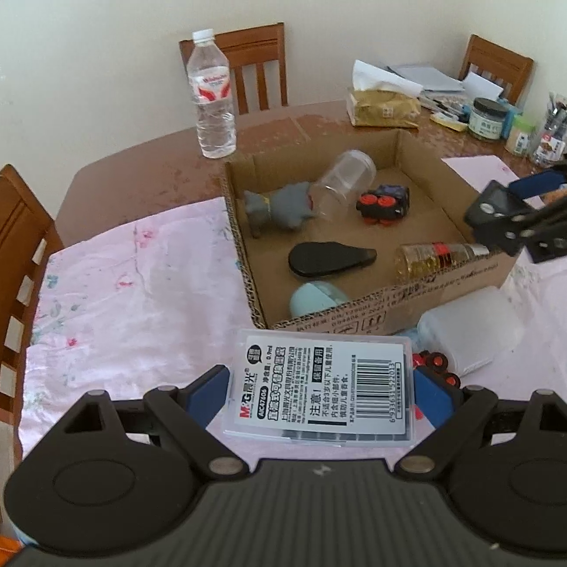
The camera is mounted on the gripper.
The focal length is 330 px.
Q: quick check: the cardboard box at (384, 308) or the grey toy animal at (285, 207) closer to cam?
A: cardboard box
Q: What's nearer the camera in this picture, the white barcode label at (290, 382) or the small bottle at (207, 66)?
A: white barcode label
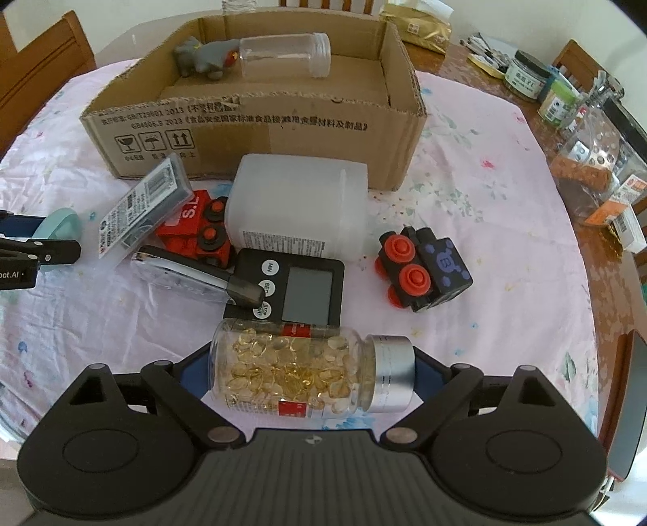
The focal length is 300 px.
Q: quick check: the black timer at (304, 287) or the silver cap at (394, 351) closer to cam?
A: silver cap
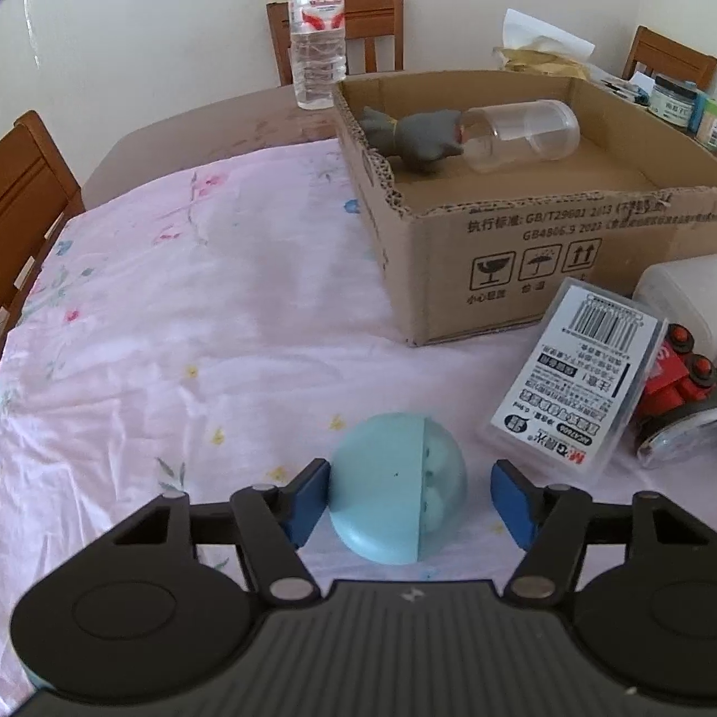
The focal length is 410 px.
Q: quick check: the barcode at (611, 325) or the light blue oval case at (396, 488) closer to cam?
A: light blue oval case
